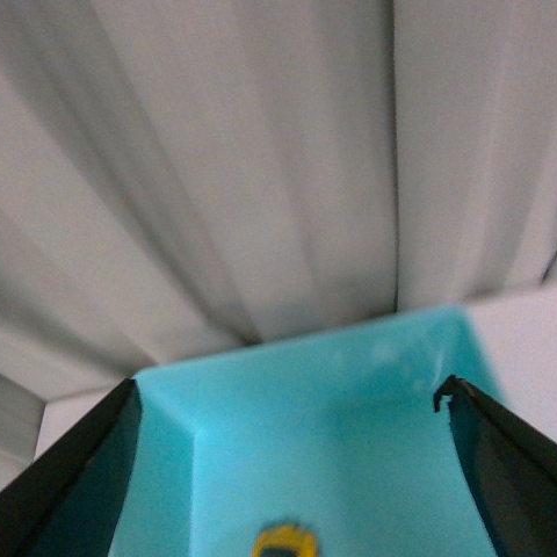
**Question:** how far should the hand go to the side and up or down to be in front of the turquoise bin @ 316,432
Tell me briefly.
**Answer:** Just 2.0 in right and 8.7 in down.

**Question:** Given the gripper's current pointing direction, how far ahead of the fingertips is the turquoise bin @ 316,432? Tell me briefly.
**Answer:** Still 7.4 in.

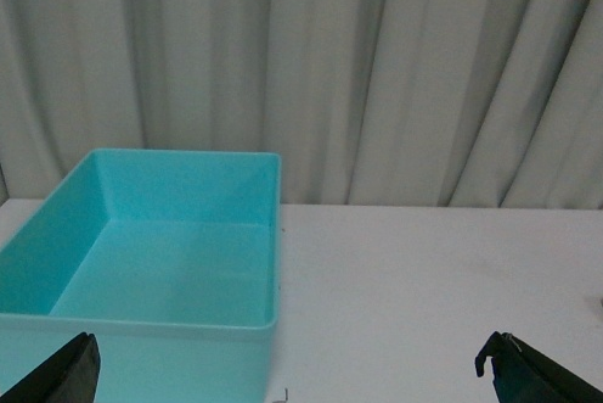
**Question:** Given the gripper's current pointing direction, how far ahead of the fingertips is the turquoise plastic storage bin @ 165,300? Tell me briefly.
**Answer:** Still 12.9 in.

